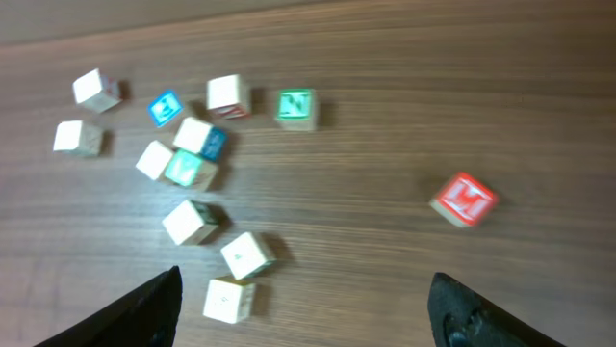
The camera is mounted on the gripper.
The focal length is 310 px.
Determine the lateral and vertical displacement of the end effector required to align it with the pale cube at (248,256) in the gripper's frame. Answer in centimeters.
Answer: 4.7cm left and 10.0cm down.
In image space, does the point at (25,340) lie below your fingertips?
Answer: Yes.
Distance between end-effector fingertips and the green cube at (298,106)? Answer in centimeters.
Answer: 20.7cm.
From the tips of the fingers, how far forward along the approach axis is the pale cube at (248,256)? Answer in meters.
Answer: 0.134m.
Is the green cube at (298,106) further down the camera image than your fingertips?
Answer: No.
